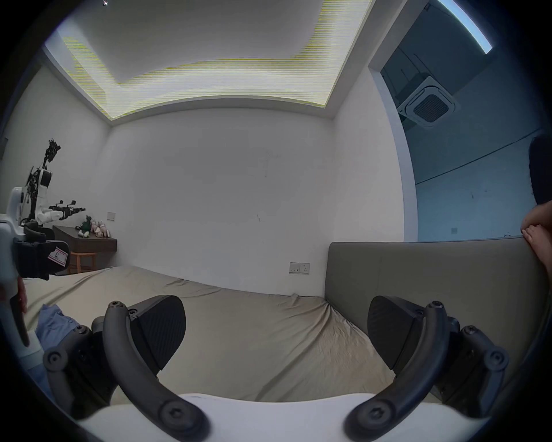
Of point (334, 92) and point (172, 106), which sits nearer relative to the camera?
point (334, 92)

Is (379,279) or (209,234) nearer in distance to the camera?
(379,279)

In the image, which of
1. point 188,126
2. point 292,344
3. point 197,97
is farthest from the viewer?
point 188,126

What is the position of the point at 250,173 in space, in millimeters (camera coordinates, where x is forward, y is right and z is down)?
(1377, -222, -421)

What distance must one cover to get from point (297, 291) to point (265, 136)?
4.652 ft

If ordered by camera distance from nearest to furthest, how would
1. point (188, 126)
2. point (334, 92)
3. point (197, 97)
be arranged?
point (334, 92)
point (197, 97)
point (188, 126)

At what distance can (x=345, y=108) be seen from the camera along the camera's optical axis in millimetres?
1128

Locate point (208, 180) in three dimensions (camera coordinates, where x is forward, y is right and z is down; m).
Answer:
(1.375, -0.617, -0.370)

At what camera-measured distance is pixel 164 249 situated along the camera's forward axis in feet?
4.374

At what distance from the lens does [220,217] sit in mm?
1352

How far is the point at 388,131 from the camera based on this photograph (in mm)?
653

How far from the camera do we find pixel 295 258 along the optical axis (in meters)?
1.326

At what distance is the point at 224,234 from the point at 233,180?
47.1 centimetres

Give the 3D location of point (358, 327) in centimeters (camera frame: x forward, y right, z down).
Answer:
(73.1, 47.0, 60.5)

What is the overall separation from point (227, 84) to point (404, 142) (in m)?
1.448

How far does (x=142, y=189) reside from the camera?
138.5cm

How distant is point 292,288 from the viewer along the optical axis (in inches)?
51.32

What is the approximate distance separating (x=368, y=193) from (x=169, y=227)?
65.28 inches

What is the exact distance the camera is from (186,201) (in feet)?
4.467

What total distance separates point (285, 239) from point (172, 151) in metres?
1.477

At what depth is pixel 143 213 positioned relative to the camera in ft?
4.462

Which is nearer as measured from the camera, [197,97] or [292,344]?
[292,344]

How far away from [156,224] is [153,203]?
0.227 metres
